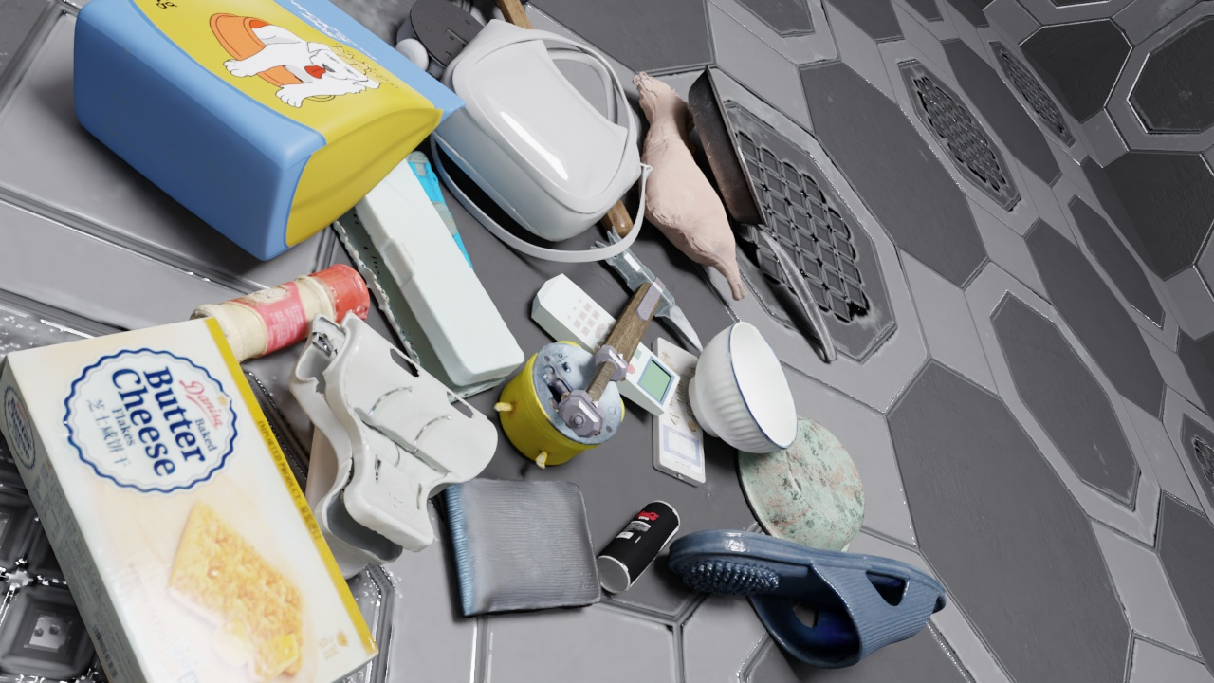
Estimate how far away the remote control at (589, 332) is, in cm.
73.5
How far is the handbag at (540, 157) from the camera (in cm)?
77.8
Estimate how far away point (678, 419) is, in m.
0.76
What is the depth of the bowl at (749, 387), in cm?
77.2
